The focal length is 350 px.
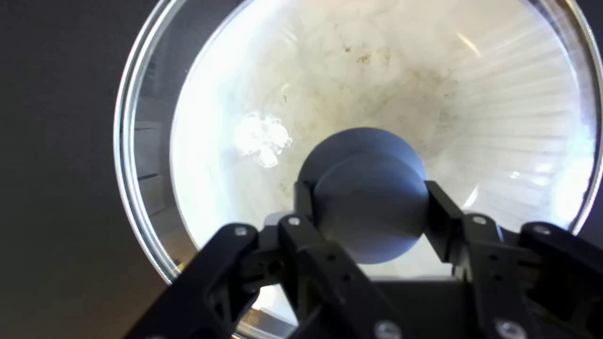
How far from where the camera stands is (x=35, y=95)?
0.957 ft

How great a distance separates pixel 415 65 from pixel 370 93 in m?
0.04

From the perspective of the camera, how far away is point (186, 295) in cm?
8.8

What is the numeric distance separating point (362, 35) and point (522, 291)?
0.21 m

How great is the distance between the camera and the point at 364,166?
6.02 inches

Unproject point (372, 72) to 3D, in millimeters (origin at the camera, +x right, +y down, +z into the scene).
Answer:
(54, -76, 265)

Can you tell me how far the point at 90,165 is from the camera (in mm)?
309

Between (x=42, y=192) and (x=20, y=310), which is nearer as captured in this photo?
(x=42, y=192)

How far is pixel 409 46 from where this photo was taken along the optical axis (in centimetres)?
25.5

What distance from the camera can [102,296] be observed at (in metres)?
0.35

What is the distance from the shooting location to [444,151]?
0.27m

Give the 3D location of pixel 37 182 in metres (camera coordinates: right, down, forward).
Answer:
(-0.244, 0.011, 0.318)

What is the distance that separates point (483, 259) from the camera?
96 millimetres

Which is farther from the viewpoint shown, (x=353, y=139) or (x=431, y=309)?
(x=353, y=139)

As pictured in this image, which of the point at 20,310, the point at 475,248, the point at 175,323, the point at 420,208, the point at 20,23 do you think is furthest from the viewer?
the point at 20,310

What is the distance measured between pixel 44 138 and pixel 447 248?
1.098 feet

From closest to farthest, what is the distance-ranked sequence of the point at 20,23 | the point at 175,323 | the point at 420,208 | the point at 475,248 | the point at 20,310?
the point at 175,323
the point at 475,248
the point at 420,208
the point at 20,23
the point at 20,310

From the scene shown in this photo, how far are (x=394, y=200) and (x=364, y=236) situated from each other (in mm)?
21

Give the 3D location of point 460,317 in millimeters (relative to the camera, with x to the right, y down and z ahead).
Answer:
(38, 36, 84)

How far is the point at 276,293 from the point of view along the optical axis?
23.3 cm

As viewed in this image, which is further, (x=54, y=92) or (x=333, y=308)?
(x=54, y=92)

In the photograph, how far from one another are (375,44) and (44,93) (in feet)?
0.90

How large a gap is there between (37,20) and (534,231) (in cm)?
35.5
